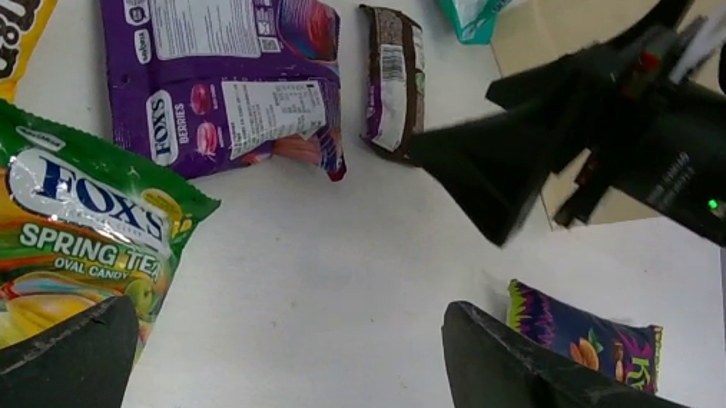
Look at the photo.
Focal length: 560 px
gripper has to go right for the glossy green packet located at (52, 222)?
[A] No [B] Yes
[A]
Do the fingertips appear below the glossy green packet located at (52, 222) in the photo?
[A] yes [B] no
[A]
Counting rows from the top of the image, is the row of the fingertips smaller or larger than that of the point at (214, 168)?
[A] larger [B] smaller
[A]
